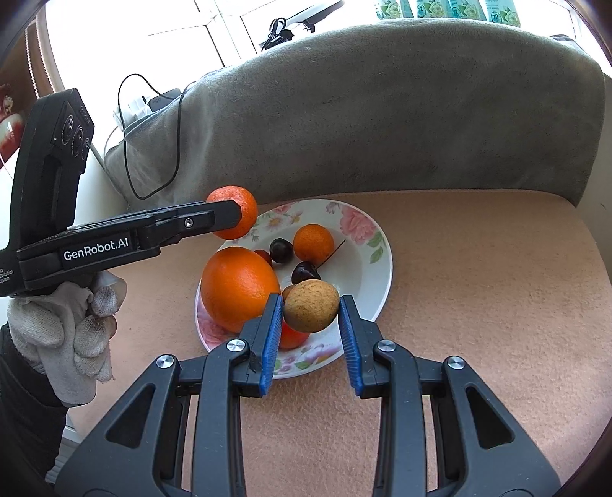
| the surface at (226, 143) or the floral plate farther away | surface at (226, 143) |
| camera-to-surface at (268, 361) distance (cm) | 7.2 |
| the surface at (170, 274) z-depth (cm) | 29.8 |
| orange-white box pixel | No orange-white box visible. |
